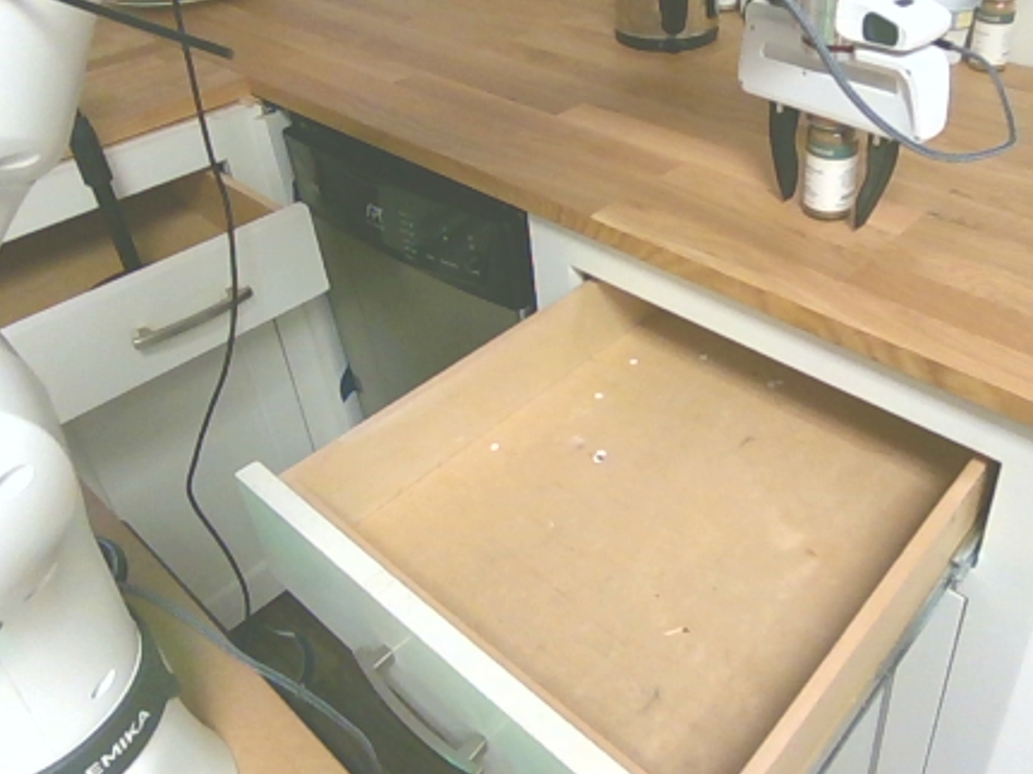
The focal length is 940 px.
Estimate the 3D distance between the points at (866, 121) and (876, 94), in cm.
2.5
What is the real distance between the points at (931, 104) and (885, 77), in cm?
4.3
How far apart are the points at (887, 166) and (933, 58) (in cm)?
10.8
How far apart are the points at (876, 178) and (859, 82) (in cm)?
8.5
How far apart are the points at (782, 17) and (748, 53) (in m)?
0.049
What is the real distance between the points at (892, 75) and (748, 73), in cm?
15.0
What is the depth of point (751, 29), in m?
0.830
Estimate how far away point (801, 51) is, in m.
0.802
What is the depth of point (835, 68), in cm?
78.3
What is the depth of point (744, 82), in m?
0.860
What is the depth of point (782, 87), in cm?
82.9
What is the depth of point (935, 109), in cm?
74.0
